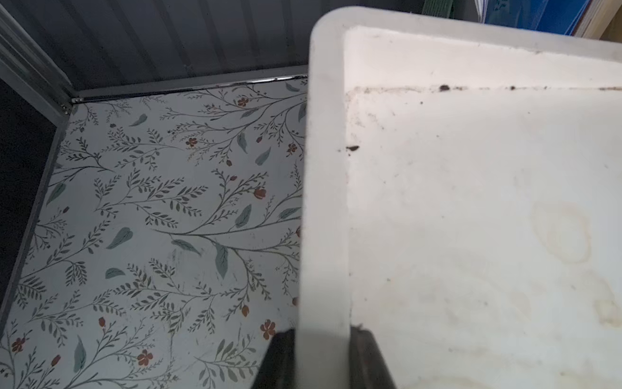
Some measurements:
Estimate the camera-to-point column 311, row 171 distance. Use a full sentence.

The depth of point column 311, row 171 is 10.3 cm.

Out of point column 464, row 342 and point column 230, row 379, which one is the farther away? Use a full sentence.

Ranking point column 464, row 342 and point column 230, row 379 by depth, the farther comes out as point column 230, row 379.

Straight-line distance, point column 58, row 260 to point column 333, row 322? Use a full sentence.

The segment joining point column 58, row 260 and point column 333, row 322 has a length of 44.6 cm.

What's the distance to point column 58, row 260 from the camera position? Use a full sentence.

Point column 58, row 260 has a depth from the camera of 40.2 cm.

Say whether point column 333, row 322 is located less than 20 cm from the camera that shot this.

yes

